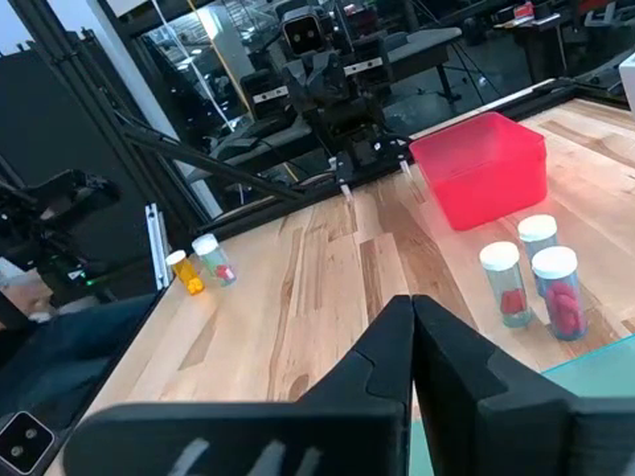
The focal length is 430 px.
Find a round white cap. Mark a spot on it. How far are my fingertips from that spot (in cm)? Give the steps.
Where the fingertips would meet: at (417, 312), depth: about 10.9 cm
Round white cap: at (500, 253), depth: about 30.0 cm
Forward = object depth - fingertip depth = 30.0 - 10.9 = 19.1 cm
Right of the fingertips: about 7.7 cm
Down from the fingertips: about -0.9 cm
Straight-line distance = sqrt(forward^2 + right^2 + down^2) = sqrt(19.1^2 + 7.7^2 + (-0.9)^2) = 20.6 cm
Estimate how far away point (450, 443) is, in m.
0.072
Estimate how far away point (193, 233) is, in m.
0.767
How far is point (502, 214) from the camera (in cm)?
46.2
